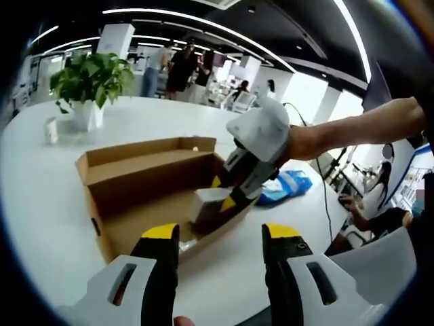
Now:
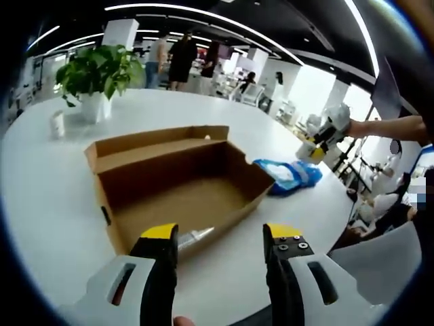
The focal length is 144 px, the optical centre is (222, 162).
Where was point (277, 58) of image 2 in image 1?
[270, 66]
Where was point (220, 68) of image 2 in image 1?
[213, 76]
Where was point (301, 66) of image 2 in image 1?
[293, 73]
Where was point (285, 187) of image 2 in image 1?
[273, 197]
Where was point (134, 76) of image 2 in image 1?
[126, 85]
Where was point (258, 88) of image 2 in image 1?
[250, 96]
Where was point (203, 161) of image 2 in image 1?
[191, 173]
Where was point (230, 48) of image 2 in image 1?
[224, 56]
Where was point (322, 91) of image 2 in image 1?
[314, 98]
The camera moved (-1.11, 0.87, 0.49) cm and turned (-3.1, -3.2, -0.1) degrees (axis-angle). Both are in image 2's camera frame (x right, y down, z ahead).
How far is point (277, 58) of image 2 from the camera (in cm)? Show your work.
Match in image 1: (270, 66)
Lens distortion: too large to triangulate
Depth: about 486.6 cm
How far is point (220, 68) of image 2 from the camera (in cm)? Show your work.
Match in image 1: (213, 76)
Lens distortion: too large to triangulate
Depth: about 304.3 cm
